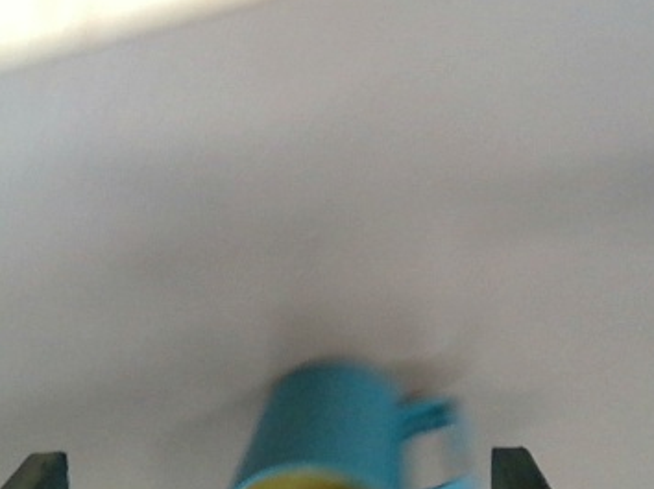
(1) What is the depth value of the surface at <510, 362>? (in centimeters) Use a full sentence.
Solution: From where the picture was taken, the surface at <510, 362> is about 36.2 cm away.
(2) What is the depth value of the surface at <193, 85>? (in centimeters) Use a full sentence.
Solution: From where the picture was taken, the surface at <193, 85> is about 33.3 cm away.
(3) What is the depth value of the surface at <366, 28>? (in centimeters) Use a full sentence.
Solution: From where the picture was taken, the surface at <366, 28> is about 31.8 cm away.
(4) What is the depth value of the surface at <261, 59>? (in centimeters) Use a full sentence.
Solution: From where the picture was taken, the surface at <261, 59> is about 32.6 cm away.
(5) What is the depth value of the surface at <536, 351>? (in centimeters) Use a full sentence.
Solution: From where the picture was taken, the surface at <536, 351> is about 36.0 cm away.
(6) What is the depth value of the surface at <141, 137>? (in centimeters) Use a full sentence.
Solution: From where the picture was taken, the surface at <141, 137> is about 34.3 cm away.
